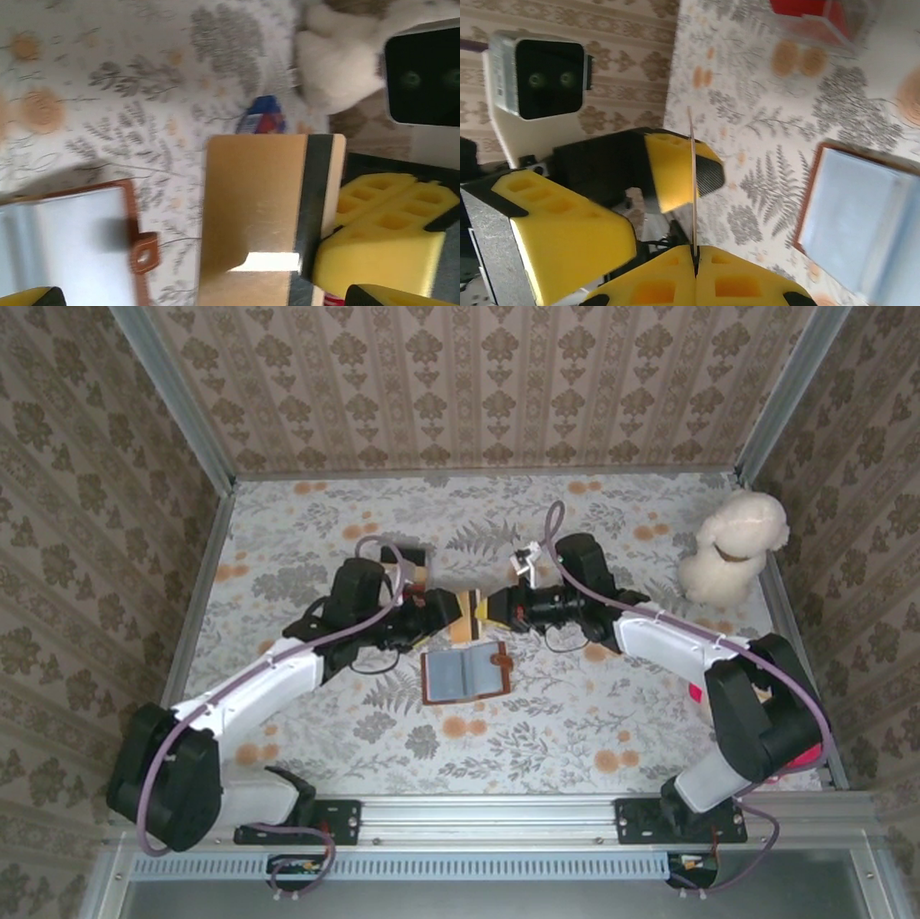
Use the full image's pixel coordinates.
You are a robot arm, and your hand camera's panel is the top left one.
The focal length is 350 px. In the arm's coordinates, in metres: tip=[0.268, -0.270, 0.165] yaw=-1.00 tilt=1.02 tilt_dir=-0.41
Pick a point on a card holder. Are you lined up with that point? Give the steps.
Card holder: pixel (79, 255)
Where the gripper would land, going straight down: (201, 301)
Error right in the image ≈ 0.051 m (measured parallel to the ground, though from here the point appears left of the landing spot)
Error up in the image ≈ -0.009 m (measured parallel to the ground, though from here the point appears above the landing spot)
Image right, in the arm's axes = (cos(yaw), sin(yaw)) = (cos(-1.00), sin(-1.00)) = (0.540, -0.841)
Image up, in the arm's axes = (-sin(yaw), cos(yaw)) = (0.841, 0.540)
Move = error right × image right + error up × image up = 0.051 × (0.540, -0.841) + (-0.009) × (0.841, 0.540) = (0.020, -0.048) m
Goal = tip + move = (0.268, -0.270) + (0.020, -0.048) = (0.288, -0.318) m
Distance to move = √(0.020² + (-0.048)²) = 0.052 m
Lined up (within 0.02 m)? 0.052 ≥ 0.02, so no
